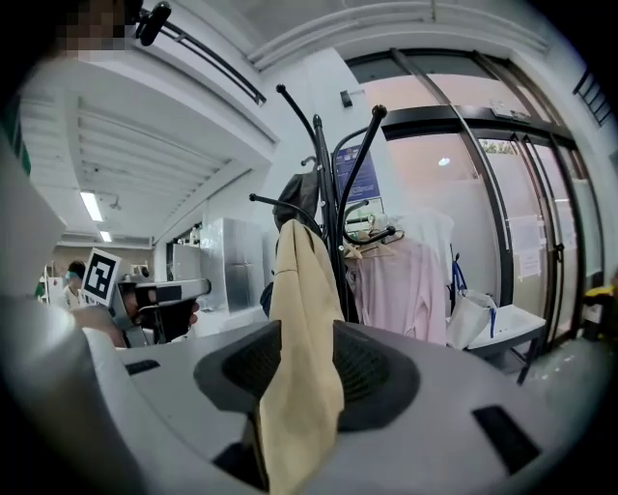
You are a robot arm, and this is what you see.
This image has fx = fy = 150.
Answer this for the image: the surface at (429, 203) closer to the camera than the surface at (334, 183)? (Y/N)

N.

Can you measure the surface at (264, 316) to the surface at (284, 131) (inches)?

70.1 inches.

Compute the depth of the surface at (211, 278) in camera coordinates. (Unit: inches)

37.6 inches.

